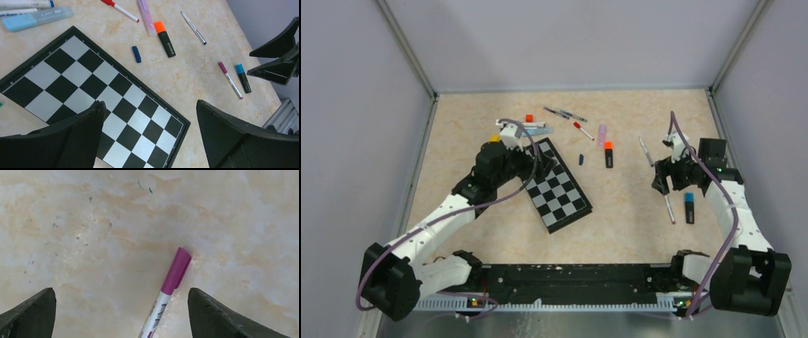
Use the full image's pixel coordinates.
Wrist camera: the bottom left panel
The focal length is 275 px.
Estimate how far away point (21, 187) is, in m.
0.251
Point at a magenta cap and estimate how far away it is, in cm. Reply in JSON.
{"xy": [176, 270], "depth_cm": 23.9}
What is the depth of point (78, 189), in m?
0.246
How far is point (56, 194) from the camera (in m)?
0.248
